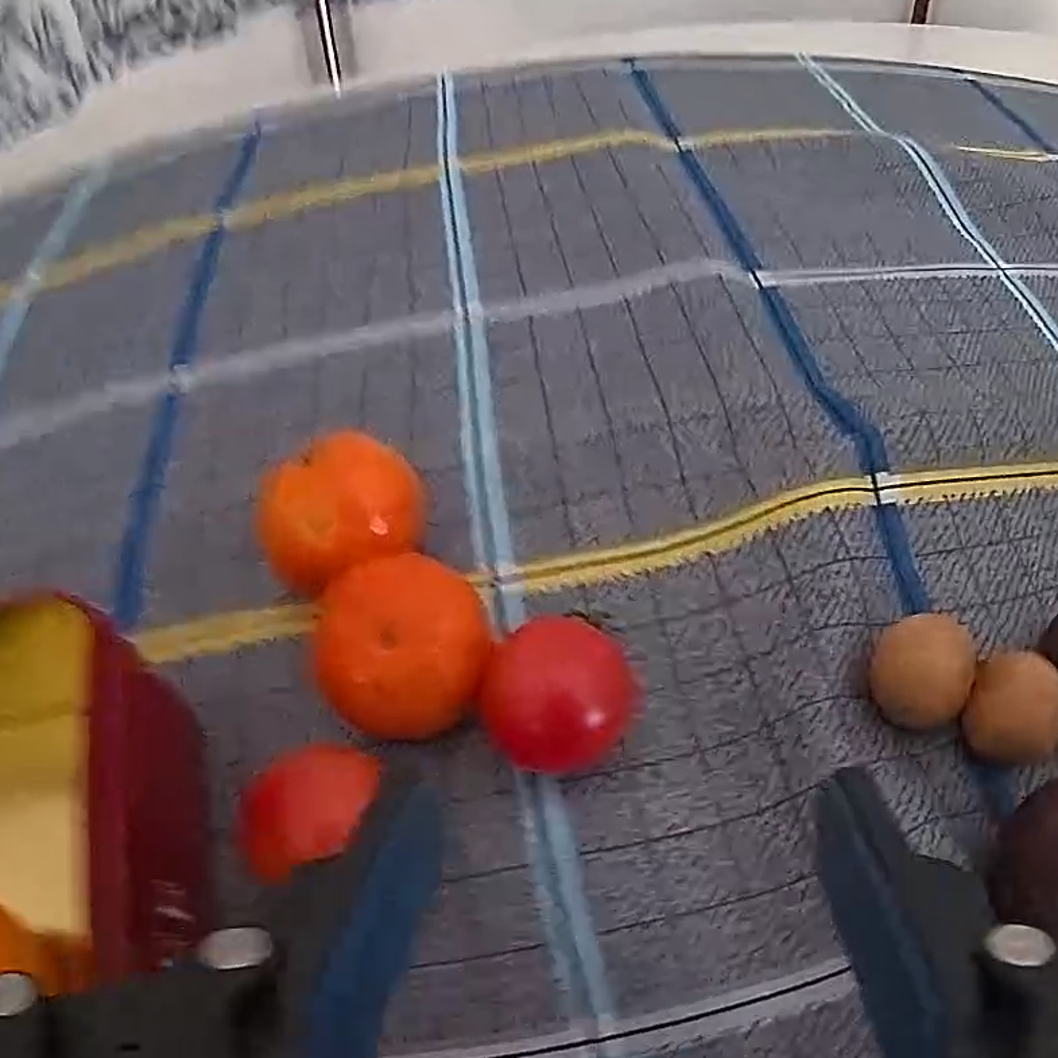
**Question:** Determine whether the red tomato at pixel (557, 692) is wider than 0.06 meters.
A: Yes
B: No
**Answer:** B

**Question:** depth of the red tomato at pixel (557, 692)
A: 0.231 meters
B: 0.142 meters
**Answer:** B

